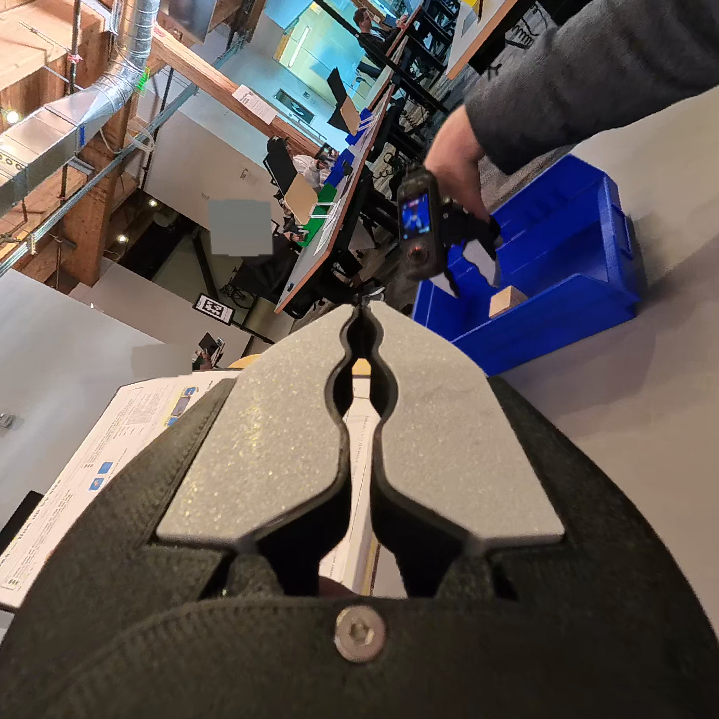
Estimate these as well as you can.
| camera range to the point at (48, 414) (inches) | 154.8 |
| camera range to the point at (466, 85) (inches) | 166.8 |
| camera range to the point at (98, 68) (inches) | 167.6 |
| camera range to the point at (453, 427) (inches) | 3.2 |
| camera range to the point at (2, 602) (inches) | 17.6 |
